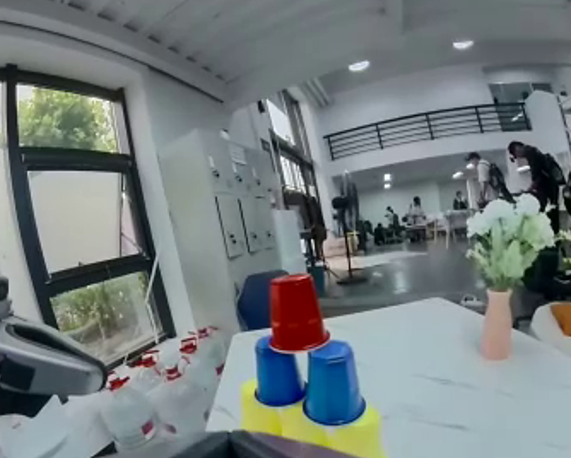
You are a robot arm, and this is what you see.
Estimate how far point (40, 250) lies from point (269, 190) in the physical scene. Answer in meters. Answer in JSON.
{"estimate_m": 1.93}
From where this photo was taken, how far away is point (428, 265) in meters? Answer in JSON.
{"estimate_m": 3.82}
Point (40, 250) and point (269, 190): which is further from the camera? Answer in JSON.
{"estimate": "point (269, 190)"}
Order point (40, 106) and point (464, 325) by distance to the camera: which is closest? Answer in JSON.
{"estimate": "point (464, 325)"}
